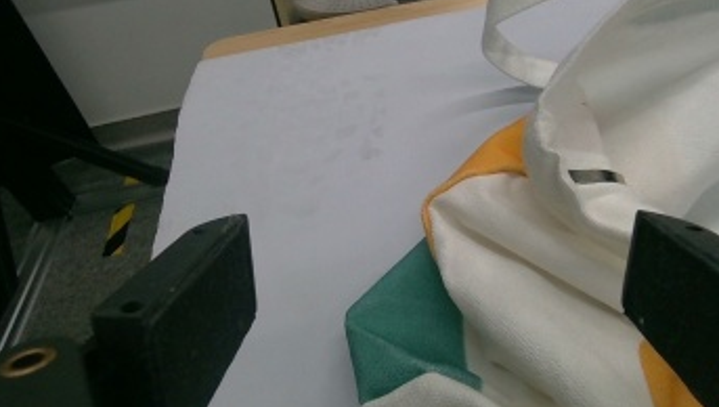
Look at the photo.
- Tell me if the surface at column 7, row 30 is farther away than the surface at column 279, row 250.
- yes
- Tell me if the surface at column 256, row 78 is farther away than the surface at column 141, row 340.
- yes
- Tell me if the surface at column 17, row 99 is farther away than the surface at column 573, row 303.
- yes
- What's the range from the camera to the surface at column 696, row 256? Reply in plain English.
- Looking through the camera, the surface at column 696, row 256 is about 7.3 cm away.
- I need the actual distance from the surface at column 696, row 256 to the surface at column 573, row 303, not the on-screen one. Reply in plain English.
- The straight-line distance between the surface at column 696, row 256 and the surface at column 573, row 303 is 7.5 cm.
